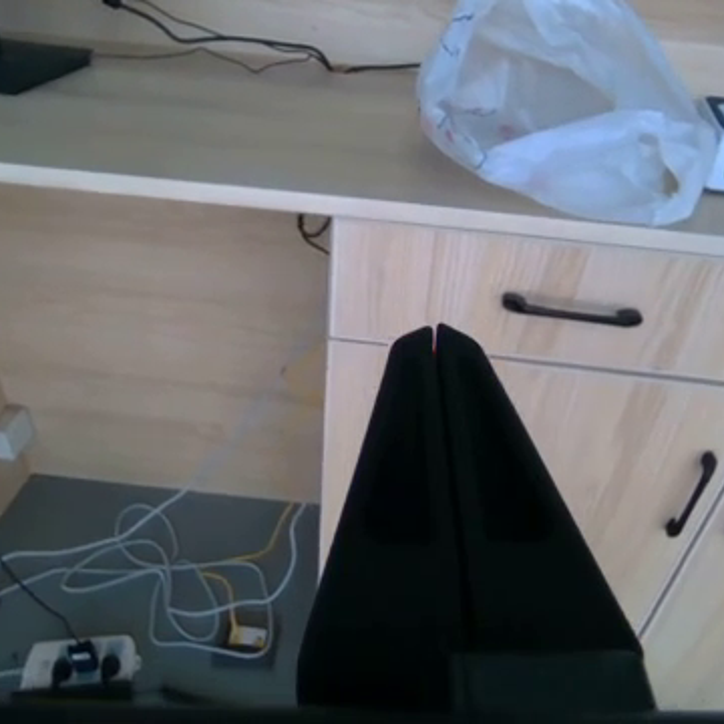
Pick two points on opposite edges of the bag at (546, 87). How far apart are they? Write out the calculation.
Real size ≈ 26.6 cm
Endpoints: (441, 46), (712, 154)
Size in the image = √((712 − 441)² + (154 − 46)²) = 292 px
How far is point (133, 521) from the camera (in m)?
1.499
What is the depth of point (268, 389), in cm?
139.0
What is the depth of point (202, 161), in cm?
58.6
